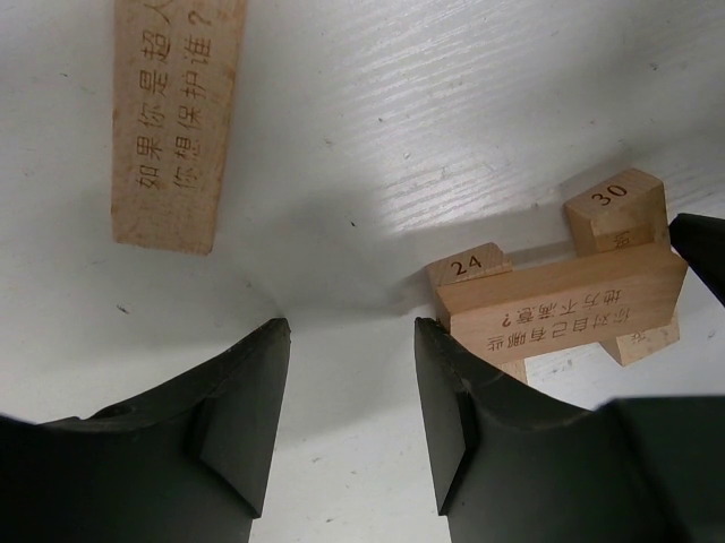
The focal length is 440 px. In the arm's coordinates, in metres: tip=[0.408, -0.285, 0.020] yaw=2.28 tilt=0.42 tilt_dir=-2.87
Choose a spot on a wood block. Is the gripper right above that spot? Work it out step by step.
Wood block: pixel (177, 45)
Going straight down, the gripper lands at: (346, 318)
Offset right in the picture ~ -0.036 m
Offset up in the picture ~ 0.085 m
Picture right, in the arm's axes = (cos(yaw), sin(yaw)) = (cos(2.28), sin(2.28)) = (-0.651, 0.759)
Picture up, in the arm's axes = (-sin(yaw), cos(yaw)) = (-0.759, -0.651)
Move = offset right * picture right + offset up * picture up = -0.036 * (-0.651, 0.759) + 0.085 * (-0.759, -0.651) = (-0.041, -0.083) m
Goal = tip + move = (0.408, -0.285) + (-0.041, -0.083) = (0.367, -0.368) m
Distance to move = sqrt((-0.041)**2 + (-0.083)**2) = 0.093 m
Lined up (within 0.02 m)? 0.093 >= 0.02, so no
